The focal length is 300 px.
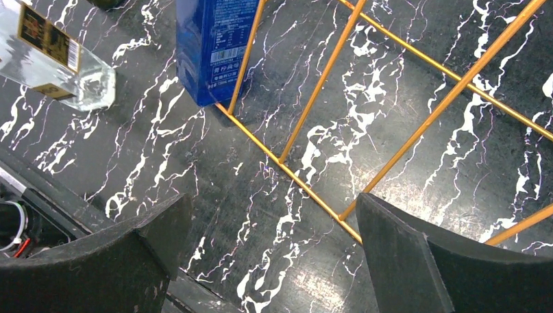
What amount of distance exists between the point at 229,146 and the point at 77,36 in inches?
13.14

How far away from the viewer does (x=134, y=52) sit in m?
0.43

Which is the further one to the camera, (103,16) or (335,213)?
(103,16)

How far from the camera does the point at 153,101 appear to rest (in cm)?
39.9

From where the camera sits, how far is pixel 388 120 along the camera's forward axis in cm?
31.3

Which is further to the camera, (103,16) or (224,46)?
(103,16)

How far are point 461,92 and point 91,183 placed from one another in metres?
0.46

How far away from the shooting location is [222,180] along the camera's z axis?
347 mm

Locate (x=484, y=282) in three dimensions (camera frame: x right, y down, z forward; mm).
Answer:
(41, 25, 57)

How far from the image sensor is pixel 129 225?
0.323ft

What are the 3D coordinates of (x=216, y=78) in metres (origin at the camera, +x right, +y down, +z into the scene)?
(-0.063, -0.082, 0.312)

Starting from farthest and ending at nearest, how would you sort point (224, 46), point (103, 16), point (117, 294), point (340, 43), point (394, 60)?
point (103, 16) → point (394, 60) → point (224, 46) → point (340, 43) → point (117, 294)

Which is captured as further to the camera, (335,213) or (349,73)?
(349,73)

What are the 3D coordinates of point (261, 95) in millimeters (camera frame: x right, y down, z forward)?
(-18, -73, 359)

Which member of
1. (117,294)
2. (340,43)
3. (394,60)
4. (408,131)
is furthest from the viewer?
(394,60)

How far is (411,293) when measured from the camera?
0.290 feet

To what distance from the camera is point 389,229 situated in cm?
10.5

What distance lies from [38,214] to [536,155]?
58.7cm

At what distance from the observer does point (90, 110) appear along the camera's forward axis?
42.4 centimetres

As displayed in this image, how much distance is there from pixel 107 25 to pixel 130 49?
0.07 meters

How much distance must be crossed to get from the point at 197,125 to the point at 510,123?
33.6 centimetres

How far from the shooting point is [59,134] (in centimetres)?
43.0

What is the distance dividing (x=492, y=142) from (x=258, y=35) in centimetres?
28.7
